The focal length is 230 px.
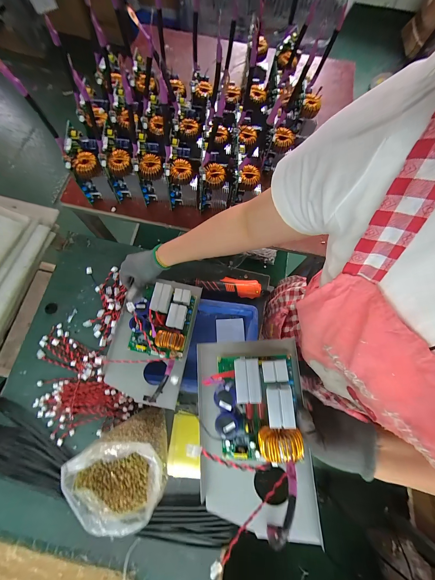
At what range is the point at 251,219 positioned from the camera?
0.359 metres

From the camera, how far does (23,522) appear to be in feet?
1.610

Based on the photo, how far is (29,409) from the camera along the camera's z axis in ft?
1.780

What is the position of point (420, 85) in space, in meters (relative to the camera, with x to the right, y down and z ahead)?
(0.119, -0.120, 0.132)

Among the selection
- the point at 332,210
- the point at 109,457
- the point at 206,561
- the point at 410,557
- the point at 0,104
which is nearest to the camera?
the point at 332,210

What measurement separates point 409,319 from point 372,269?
1.85 inches

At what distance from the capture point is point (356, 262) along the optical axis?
0.593 ft

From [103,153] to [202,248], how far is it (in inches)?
12.38

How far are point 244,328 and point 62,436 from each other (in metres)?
0.503

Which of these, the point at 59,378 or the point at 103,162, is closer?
the point at 103,162

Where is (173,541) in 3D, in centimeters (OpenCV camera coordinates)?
(-9.3, 53.3, 47.9)

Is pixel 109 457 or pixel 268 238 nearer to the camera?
pixel 268 238

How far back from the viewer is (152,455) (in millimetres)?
423

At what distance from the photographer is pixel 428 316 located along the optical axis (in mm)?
164

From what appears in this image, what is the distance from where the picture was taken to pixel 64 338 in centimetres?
58.8

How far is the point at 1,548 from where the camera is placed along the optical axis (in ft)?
1.565

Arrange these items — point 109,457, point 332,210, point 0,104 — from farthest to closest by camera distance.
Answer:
point 0,104, point 109,457, point 332,210

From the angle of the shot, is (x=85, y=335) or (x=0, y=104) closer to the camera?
(x=85, y=335)

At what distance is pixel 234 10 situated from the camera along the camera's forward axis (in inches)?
67.44

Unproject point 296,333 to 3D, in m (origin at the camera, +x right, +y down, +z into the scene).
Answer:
(0.156, 0.086, 0.446)

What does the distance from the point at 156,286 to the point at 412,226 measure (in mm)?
408

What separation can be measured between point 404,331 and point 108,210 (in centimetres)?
68.4

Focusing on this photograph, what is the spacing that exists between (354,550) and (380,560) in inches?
4.13
